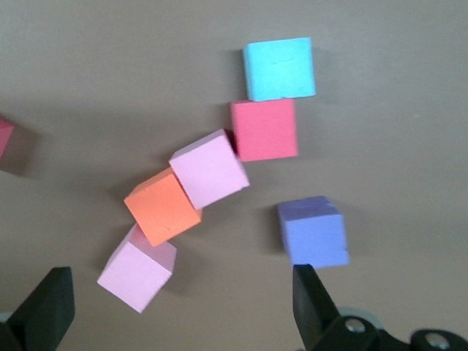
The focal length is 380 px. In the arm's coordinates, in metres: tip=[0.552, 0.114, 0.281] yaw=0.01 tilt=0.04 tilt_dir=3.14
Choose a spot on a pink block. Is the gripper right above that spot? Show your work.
Pink block: pixel (207, 166)
Spot straight below the gripper: (205, 166)
Error right in the image ≈ 0.002 m
Error up in the image ≈ -0.001 m
Image right, in the arm's axes = (cos(yaw), sin(yaw)) = (cos(0.01), sin(0.01)) = (1.000, 0.010)
Image up, in the arm's axes = (-sin(yaw), cos(yaw)) = (-0.010, 1.000)
Move = error right * image right + error up * image up = 0.002 * (1.000, 0.010) + (-0.001) * (-0.010, 1.000) = (0.002, -0.001) m
Target = tip + move = (0.552, 0.114) + (0.002, -0.001) = (0.554, 0.113) m
Distance to move = sqrt(0.002^2 + (-0.001)^2) = 0.002 m
Lined up (within 0.02 m)? 0.002 < 0.02, so yes
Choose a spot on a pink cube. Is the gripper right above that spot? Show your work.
Pink cube: pixel (265, 125)
Spot straight below the gripper: (205, 166)
Error right in the image ≈ 0.061 m
Error up in the image ≈ 0.041 m
Image right, in the arm's axes = (cos(yaw), sin(yaw)) = (cos(0.01), sin(0.01)) = (1.000, 0.010)
Image up, in the arm's axes = (-sin(yaw), cos(yaw)) = (-0.010, 1.000)
Move = error right * image right + error up * image up = 0.061 * (1.000, 0.010) + 0.041 * (-0.010, 1.000) = (0.061, 0.042) m
Target = tip + move = (0.552, 0.114) + (0.061, 0.042) = (0.613, 0.156) m
Distance to move = sqrt(0.061^2 + 0.042^2) = 0.074 m
Lined up (within 0.02 m)? 0.074 >= 0.02, so no
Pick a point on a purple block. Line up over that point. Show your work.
Purple block: pixel (312, 223)
Spot straight below the gripper: (205, 166)
Error right in the image ≈ 0.112 m
Error up in the image ≈ -0.063 m
Image right, in the arm's axes = (cos(yaw), sin(yaw)) = (cos(0.01), sin(0.01)) = (1.000, 0.010)
Image up, in the arm's axes = (-sin(yaw), cos(yaw)) = (-0.010, 1.000)
Move = error right * image right + error up * image up = 0.112 * (1.000, 0.010) + (-0.063) * (-0.010, 1.000) = (0.113, -0.062) m
Target = tip + move = (0.552, 0.114) + (0.113, -0.062) = (0.665, 0.052) m
Distance to move = sqrt(0.113^2 + (-0.062)^2) = 0.129 m
Lined up before the move (within 0.02 m)? 0.129 >= 0.02, so no
